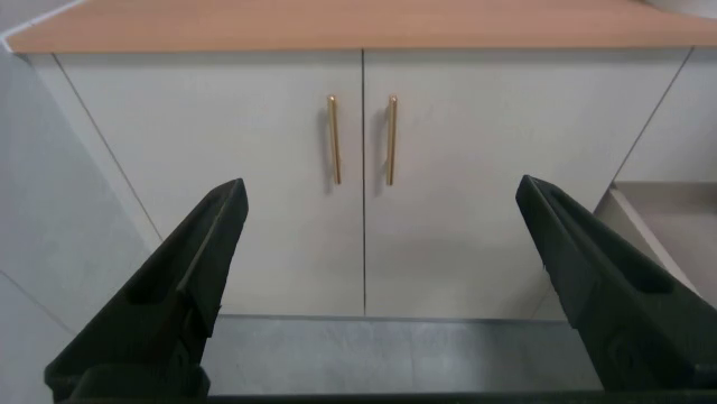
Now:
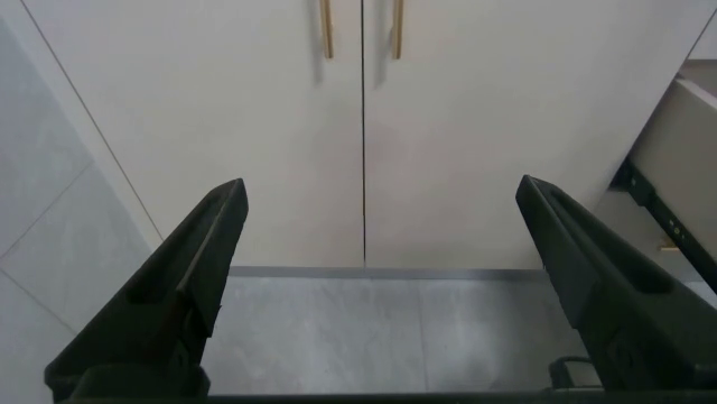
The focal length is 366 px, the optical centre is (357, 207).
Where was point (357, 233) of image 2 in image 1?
[359, 291]
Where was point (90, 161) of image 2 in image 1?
[140, 242]
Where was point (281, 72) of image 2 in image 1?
[299, 186]
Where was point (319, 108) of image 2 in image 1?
[329, 209]
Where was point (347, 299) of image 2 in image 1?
[350, 338]
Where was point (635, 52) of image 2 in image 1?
[575, 175]
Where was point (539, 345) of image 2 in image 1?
[513, 381]
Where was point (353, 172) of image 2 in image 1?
[355, 250]
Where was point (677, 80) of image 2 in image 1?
[610, 189]
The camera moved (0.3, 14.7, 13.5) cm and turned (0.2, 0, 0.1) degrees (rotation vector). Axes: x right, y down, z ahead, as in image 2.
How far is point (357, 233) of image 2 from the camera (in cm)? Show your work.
Same point in image 1: (359, 291)
Lens distortion: small
Without the rotation = (359, 291) rotated by (-0.2, 0, -0.1) degrees = (359, 292)
Shift in y = 292 - 233 = 59 px
Pixels from centre = 292 - 207 = 85 px
Depth = (focal length * move down - pixels from centre * move ahead) / shift = (366 * 14.7 - 85 * 13.5) / 59 = (5380.2 - 1147.5) / 59 = 4232.7 / 59 = 71.7 cm
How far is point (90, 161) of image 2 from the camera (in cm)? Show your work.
Same point in image 1: (140, 242)
Lens distortion: small
Without the rotation = (140, 242) rotated by (-0.2, 0, -0.1) degrees = (140, 244)
Shift in y = 244 - 161 = 83 px
Pixels from centre = 244 - 207 = 37 px
Depth = (focal length * move down - pixels from centre * move ahead) / shift = (366 * 14.7 - 37 * 13.5) / 83 = (5380.2 - 499.5) / 83 = 4880.7 / 83 = 58.8 cm
